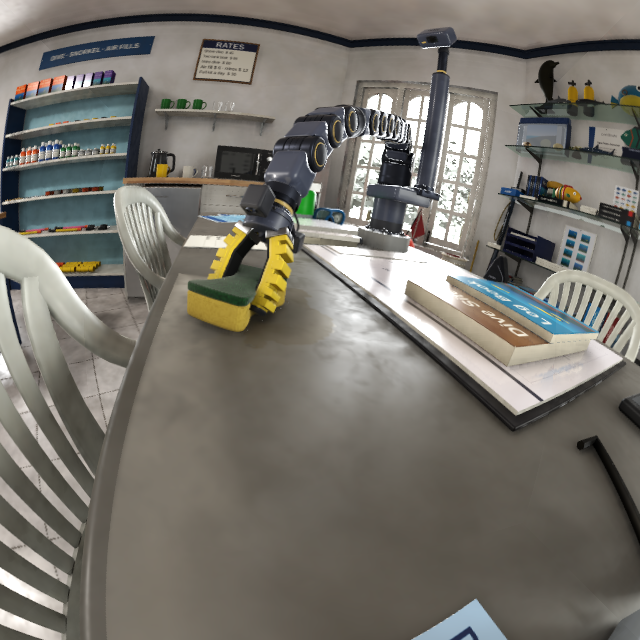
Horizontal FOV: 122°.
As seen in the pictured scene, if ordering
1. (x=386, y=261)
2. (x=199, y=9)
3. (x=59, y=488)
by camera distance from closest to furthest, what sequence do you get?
(x=59, y=488) < (x=386, y=261) < (x=199, y=9)

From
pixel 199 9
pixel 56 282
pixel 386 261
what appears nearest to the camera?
pixel 56 282

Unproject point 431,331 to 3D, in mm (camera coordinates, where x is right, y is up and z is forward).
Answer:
(114, -12, 292)

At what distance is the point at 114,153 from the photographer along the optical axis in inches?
65.85

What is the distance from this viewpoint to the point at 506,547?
0.297 feet

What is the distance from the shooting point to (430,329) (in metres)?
0.297

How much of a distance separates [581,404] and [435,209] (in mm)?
2383

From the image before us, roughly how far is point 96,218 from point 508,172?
3.444 m

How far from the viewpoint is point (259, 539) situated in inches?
3.67

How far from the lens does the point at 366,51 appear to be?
1.985 metres

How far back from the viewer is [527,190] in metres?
1.535

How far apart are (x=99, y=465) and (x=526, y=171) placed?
2531 mm

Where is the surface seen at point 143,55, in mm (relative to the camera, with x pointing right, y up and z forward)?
(-1526, 2286, 1542)

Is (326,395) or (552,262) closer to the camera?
(326,395)

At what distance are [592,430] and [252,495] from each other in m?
0.270

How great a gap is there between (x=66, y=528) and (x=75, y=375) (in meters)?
1.253

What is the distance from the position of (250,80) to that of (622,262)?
9.986 ft

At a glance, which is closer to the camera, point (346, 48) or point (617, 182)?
point (617, 182)

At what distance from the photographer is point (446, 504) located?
117mm

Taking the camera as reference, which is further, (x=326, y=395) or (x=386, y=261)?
(x=386, y=261)

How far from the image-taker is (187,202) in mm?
1801

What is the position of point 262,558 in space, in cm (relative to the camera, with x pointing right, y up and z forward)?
(-2.1, -8.9, 8.6)

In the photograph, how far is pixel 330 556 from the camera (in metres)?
0.091
